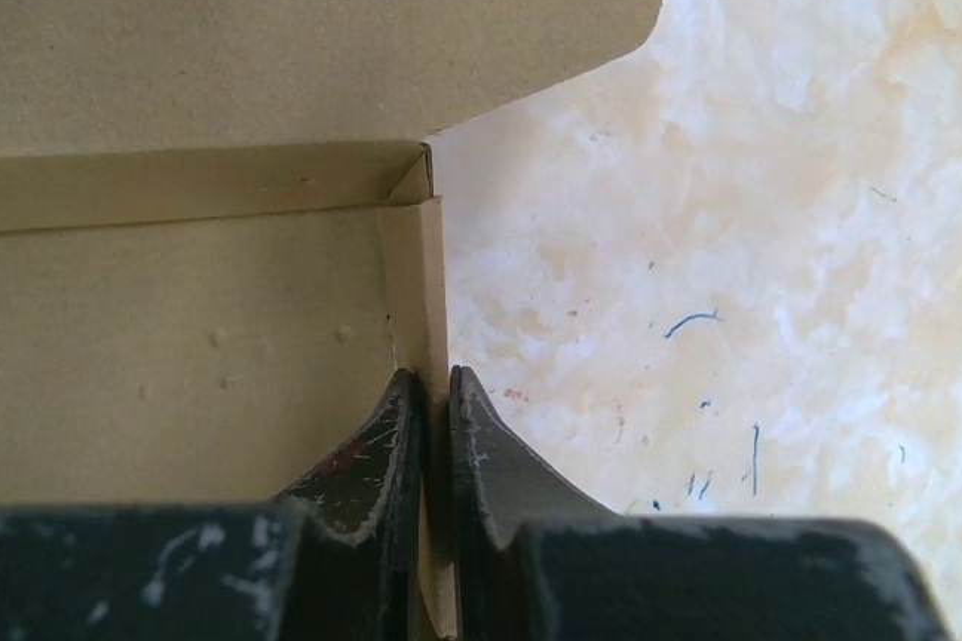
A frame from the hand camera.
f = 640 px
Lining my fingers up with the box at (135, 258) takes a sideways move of 7.2 centimeters left.
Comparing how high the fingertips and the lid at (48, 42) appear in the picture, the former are lower.
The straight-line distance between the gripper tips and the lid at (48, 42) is 9.8 centimeters.
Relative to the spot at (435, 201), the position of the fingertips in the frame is lower.
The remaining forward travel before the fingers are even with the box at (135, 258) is 2.3 centimeters.
